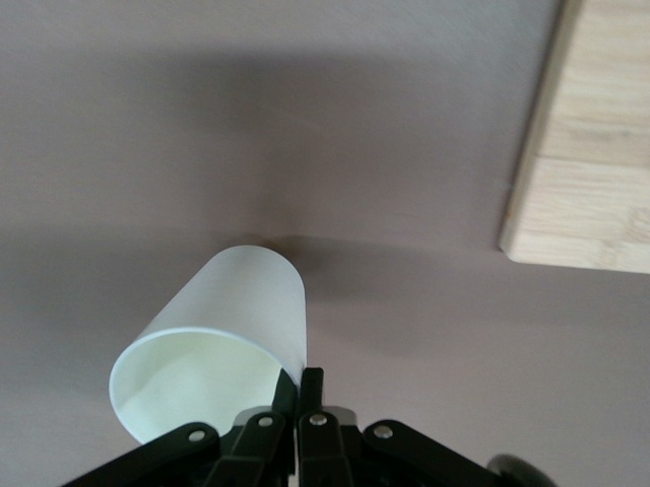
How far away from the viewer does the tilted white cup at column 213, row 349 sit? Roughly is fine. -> 0.20 m
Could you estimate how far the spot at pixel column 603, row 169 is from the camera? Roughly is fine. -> 0.18 m
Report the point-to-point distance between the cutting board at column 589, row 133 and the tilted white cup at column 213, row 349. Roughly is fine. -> 0.20 m
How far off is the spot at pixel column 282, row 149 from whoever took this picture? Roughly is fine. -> 0.19 m
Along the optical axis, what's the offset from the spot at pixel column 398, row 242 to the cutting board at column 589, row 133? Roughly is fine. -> -0.04 m
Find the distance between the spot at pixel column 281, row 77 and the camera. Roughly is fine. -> 0.18 m
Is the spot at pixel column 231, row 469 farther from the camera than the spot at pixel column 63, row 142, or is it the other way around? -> the spot at pixel column 63, row 142
